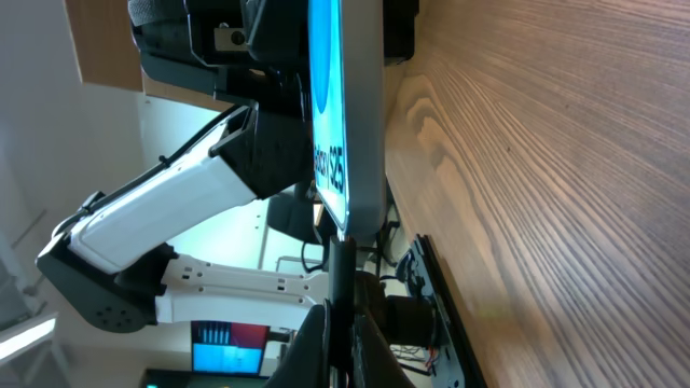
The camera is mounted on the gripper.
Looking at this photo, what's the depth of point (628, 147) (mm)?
267 millimeters
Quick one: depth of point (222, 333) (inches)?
62.2 inches
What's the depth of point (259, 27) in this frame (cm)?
12.3 centimeters
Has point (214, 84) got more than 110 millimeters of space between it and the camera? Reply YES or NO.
YES
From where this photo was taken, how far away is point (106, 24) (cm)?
75.9 centimeters
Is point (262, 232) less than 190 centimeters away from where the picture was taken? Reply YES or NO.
NO
